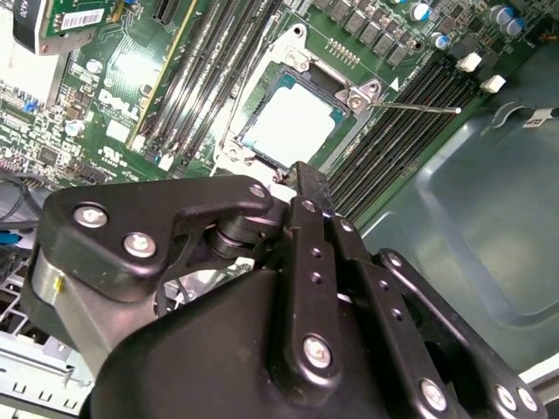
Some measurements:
Prompt: whats closer to the camera the surface at (332, 374) or the surface at (149, 204)
Response: The surface at (332, 374)

Prompt: depth of the surface at (90, 37)
Response: 179 millimeters

Prompt: In this image, is the surface at (121, 15) over 300 millimeters away from the camera? Reply YES or NO.
Response: NO

Prompt: Tell me the distance from the camera to the surface at (51, 135).
Response: 236 millimeters

Prompt: In this picture, how far from the camera is the surface at (367, 105)?
Response: 215 millimeters

Prompt: Estimate the camera's range to the surface at (310, 112).
Response: 213 millimeters

